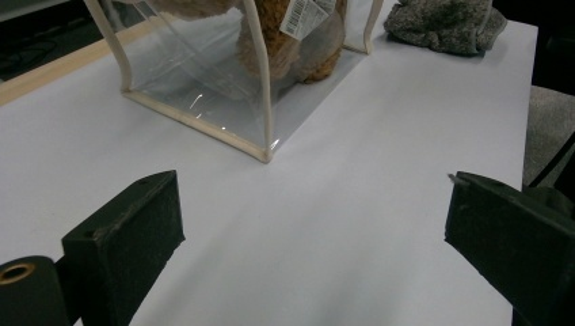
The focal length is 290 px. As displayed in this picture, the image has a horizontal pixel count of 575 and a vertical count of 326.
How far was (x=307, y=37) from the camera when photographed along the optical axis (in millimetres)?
321

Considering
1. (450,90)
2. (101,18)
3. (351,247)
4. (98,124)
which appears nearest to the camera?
(351,247)

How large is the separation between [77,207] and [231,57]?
0.25 m

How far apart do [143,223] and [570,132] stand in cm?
175.6

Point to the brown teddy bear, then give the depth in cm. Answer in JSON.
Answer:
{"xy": [271, 41], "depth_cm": 27.1}

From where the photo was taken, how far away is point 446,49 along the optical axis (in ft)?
1.33

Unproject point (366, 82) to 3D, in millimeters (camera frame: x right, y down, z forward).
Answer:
(99, -98, 360)

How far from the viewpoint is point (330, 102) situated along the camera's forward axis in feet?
1.09

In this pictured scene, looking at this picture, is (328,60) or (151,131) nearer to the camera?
(151,131)

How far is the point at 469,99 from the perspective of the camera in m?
0.34

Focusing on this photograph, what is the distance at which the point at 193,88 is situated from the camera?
13.59 inches

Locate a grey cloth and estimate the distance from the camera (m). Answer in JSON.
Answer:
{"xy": [442, 22], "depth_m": 0.402}

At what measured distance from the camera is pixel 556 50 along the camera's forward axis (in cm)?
39.9

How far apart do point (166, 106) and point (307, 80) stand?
16.6 centimetres

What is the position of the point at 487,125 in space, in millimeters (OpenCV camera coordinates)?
(214, -39, 309)

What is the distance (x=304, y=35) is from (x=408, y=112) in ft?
0.46

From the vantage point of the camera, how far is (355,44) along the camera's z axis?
1.369 ft

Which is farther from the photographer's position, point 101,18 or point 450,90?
point 450,90

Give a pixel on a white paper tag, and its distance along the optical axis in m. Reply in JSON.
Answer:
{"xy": [303, 15], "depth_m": 0.267}

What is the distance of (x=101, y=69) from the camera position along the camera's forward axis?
372 mm
